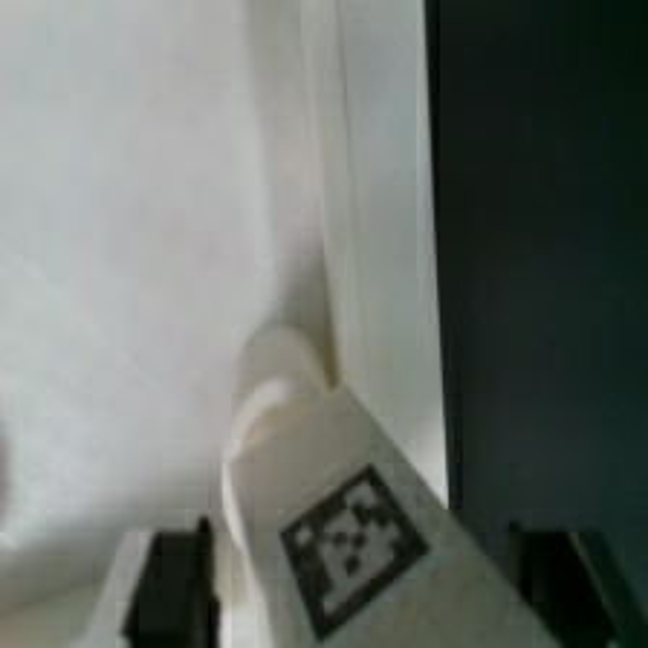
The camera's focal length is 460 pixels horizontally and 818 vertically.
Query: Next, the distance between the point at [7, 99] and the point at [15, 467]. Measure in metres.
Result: Just about 0.060 metres.
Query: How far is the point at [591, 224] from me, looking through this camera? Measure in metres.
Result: It's about 0.155 metres away.
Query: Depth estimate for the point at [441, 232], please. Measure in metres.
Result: I'd estimate 0.148 metres.
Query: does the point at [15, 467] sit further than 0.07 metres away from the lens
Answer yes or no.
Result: yes
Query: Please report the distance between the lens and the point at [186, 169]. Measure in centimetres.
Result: It's roughly 13.0 centimetres from the lens.
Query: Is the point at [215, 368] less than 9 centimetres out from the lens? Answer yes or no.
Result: no
